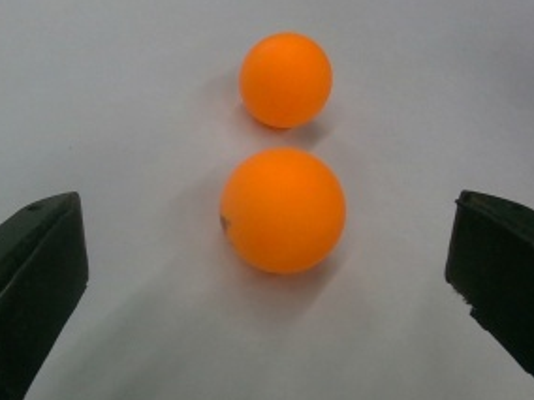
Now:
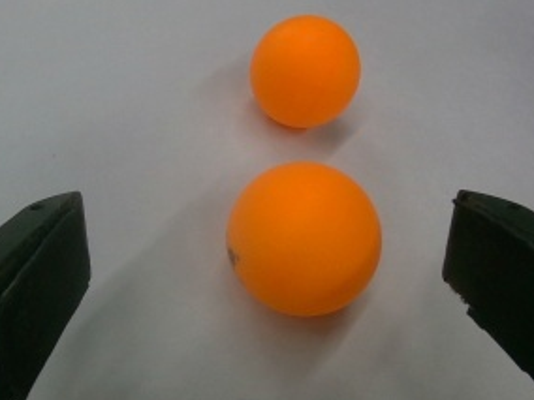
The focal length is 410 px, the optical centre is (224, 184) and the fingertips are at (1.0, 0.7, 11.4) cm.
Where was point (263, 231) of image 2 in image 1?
[250, 199]
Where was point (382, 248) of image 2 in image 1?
[347, 221]
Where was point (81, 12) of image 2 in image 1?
[86, 27]
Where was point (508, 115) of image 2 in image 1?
[463, 120]
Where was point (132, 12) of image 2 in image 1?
[132, 28]
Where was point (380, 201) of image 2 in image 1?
[351, 189]
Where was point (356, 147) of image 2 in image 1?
[330, 145]
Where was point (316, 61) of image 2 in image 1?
[295, 70]
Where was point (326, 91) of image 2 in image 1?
[304, 96]
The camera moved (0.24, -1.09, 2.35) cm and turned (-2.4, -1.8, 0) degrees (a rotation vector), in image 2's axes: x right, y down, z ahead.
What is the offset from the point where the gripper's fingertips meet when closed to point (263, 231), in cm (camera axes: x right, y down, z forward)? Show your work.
Match in image 1: (250, 199)
Lens distortion: small
With the camera's turn undone = (250, 199) rotated by (2.4, 1.8, 0) degrees = (263, 182)
Shift in y = 182 - 231 = -49 px
Pixels from centre = 182 - 184 = -2 px
Depth = (focal length * move down - pixels from centre * move ahead) / shift = (410 * (-1.09) - (-2) * 2.35) / (-49) = (-446.9 - (-4.7)) / (-49) = -442.2 / (-49) = 9.0 cm
Right of the camera = (x - centre x) * depth / focal length = (263 - 224) * 9.0 / 410 = 0.9 cm
Down from the camera = (y - centre y) * depth / focal length = (231 - 184) * 9.0 / 410 = 1.0 cm
From the fingertips = (right, down, depth) - fingertips = (0.9, 1.0, 9.0) - (1.0, 0.7, 11.4) = (-0.1, 0.3, -2.4) cm
Between the fingers? yes
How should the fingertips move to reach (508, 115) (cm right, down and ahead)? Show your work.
Match in image 1: (463, 120)
Lens distortion: small
With the camera's turn undone = (463, 120) rotated by (2.4, 1.8, 0) degrees = (482, 101)
Shift in x = 482 - 508 = -26 px
Pixels from centre = 482 - 224 = 258 px
Depth = (focal length * move right - pixels from centre * move ahead) / shift = (410 * 0.24 - 258 * 2.35) / (-26) = (98.4 - 606.3) / (-26) = -507.9 / (-26) = 19.5 cm
Right of the camera ~ 13.7 cm
Down from the camera ~ -3.3 cm
From the fingertips = (right, down, depth) - fingertips = (13.7, -3.3, 19.5) - (1.0, 0.7, 11.4) = (12.7, -4.0, 8.1) cm
Between the fingers? no
